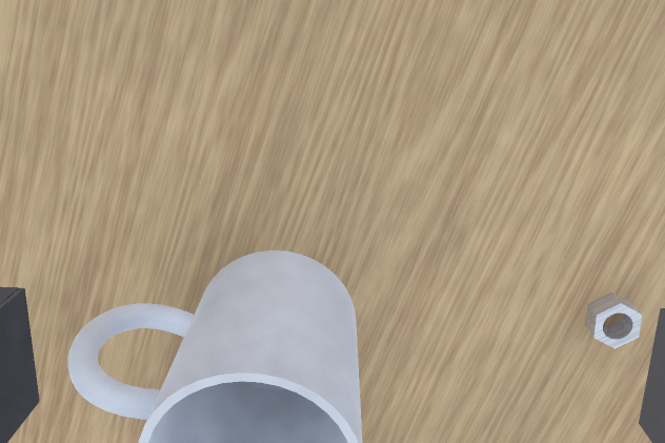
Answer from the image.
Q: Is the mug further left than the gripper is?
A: yes
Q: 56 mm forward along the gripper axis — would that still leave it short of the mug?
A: yes
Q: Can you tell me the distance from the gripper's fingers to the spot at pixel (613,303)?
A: approximately 204 mm
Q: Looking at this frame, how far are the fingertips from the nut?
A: approximately 215 mm
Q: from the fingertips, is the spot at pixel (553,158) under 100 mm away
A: no
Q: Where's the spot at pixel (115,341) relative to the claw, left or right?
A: left
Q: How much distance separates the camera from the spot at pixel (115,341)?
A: approximately 287 mm
